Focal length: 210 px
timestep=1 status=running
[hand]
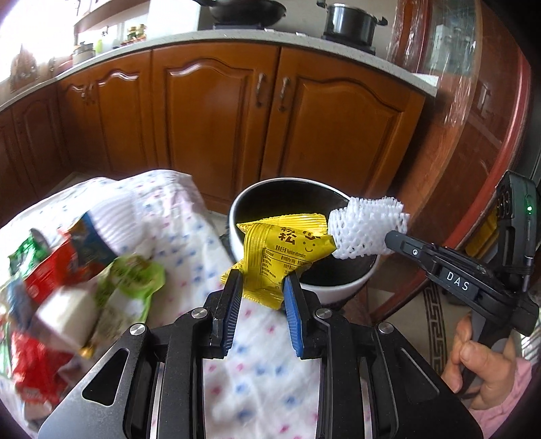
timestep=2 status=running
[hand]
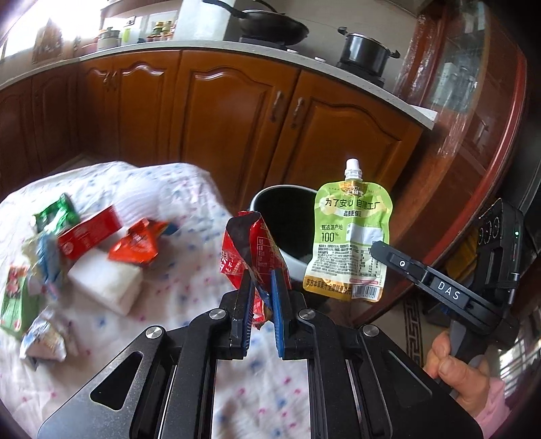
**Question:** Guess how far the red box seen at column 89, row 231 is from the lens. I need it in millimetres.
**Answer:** 171 millimeters

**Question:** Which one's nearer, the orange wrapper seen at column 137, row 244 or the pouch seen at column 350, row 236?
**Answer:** the orange wrapper

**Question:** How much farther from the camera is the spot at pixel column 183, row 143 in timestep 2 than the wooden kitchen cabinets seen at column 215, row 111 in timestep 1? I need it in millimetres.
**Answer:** 180 millimeters

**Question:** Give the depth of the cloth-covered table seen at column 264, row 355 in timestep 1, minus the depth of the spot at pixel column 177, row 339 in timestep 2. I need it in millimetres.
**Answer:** 86 millimeters

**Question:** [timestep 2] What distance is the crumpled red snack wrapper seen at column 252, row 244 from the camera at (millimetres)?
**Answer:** 118 millimeters

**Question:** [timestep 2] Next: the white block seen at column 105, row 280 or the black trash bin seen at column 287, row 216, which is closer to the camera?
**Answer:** the white block

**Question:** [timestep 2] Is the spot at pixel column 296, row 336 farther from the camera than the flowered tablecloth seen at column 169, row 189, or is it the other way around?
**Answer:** the flowered tablecloth seen at column 169, row 189

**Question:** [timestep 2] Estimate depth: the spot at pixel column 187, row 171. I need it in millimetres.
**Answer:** 364 millimeters

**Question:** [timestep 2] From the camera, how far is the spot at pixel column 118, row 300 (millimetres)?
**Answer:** 143 millimeters

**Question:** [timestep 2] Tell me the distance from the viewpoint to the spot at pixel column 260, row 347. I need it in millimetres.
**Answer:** 172 millimeters

